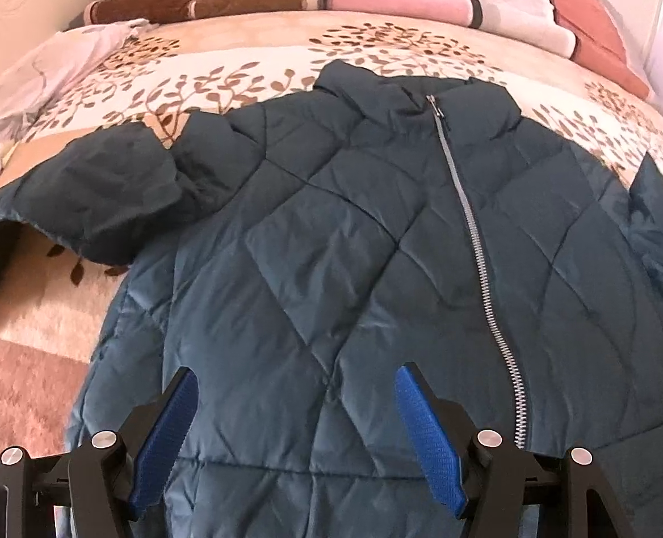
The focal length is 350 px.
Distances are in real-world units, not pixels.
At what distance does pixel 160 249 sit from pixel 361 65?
429mm

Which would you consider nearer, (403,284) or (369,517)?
(369,517)

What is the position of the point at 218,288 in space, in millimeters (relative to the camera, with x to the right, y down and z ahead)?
(-69, 12, 204)

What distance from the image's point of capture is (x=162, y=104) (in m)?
0.396

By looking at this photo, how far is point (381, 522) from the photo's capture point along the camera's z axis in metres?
0.131

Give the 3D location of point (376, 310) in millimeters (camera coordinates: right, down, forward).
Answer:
(26, 24, 199)

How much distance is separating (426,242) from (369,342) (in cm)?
9.7

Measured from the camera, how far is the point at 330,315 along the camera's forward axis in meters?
0.195

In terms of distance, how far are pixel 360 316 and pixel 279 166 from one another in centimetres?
15.2

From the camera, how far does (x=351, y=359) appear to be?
17.6 cm

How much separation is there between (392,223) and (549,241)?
5.73 inches

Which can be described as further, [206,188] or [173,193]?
[206,188]

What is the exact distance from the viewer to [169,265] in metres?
0.215

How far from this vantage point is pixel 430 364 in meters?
0.175

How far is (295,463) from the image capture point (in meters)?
0.150

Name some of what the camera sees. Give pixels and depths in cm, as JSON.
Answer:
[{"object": "bed", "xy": [244, 58], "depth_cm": 48.6}]

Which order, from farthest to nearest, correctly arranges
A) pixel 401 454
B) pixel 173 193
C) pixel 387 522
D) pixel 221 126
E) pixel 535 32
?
pixel 535 32
pixel 221 126
pixel 173 193
pixel 401 454
pixel 387 522

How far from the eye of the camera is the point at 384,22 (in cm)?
63.5
